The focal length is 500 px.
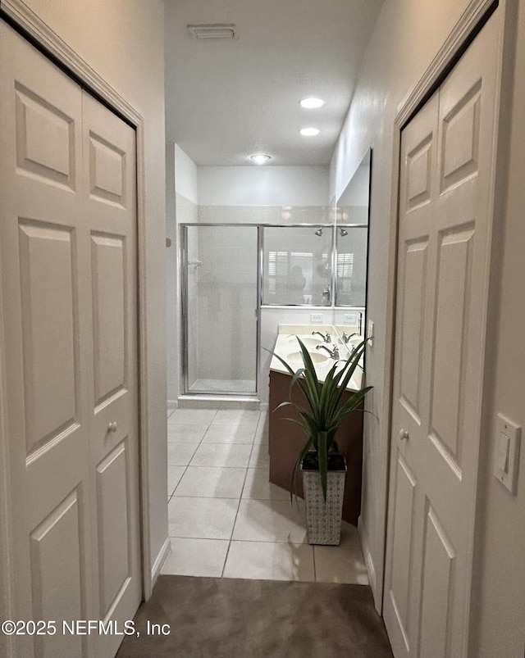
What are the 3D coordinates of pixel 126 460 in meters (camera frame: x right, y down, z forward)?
(-0.53, 0.51, 1.94)

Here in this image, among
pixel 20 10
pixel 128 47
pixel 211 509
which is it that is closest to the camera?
pixel 20 10

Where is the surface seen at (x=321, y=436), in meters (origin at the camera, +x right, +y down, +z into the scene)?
(0.29, 0.54, 2.50)

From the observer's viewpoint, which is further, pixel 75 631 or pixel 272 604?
pixel 272 604

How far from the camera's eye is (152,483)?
2.20 meters

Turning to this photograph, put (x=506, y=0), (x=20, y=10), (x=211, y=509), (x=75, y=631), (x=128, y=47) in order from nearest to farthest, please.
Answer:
(x=506, y=0) → (x=20, y=10) → (x=75, y=631) → (x=128, y=47) → (x=211, y=509)

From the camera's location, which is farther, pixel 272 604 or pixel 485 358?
pixel 272 604

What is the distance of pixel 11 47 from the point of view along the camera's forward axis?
111 cm

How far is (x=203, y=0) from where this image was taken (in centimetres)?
223

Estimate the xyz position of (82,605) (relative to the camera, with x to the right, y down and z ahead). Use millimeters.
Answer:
(-554, 853, 1542)

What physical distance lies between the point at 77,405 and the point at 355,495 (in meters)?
1.83

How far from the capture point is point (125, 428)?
192cm

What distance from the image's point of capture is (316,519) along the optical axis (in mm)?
2592

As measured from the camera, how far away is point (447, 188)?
4.42 feet

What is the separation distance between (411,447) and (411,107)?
1138 millimetres

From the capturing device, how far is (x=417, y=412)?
1.63m

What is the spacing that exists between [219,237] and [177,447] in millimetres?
2288

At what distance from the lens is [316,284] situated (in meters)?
5.18

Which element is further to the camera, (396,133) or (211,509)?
(211,509)

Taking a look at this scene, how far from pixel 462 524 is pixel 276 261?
424 cm

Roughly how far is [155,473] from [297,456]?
1.18 metres

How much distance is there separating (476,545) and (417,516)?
56 centimetres

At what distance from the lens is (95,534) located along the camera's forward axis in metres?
1.64
